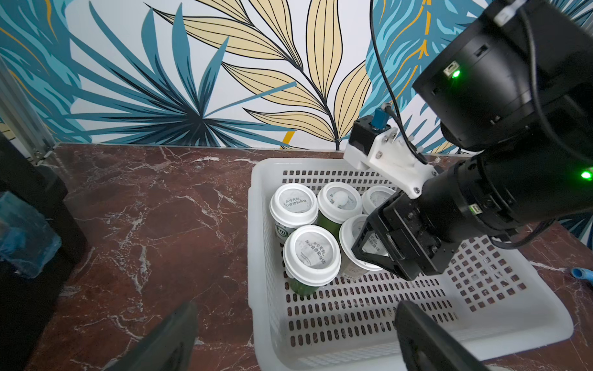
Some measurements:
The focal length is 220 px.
The point at column 64, row 271 sits 10.4 inches from the camera.
The point at column 266, row 154 sits 20.6 inches from the camera.
The point at column 55, row 168 sits 15.4 inches from the camera.
The point at column 384, row 360 sits 7.2 inches from the camera.
The point at column 67, row 157 sits 16.2 inches from the camera.
The point at column 522, row 323 sits 10.1 inches from the camera.
The straight-line distance between the point at column 384, row 360 and the point at column 67, row 157 is 23.3 inches.
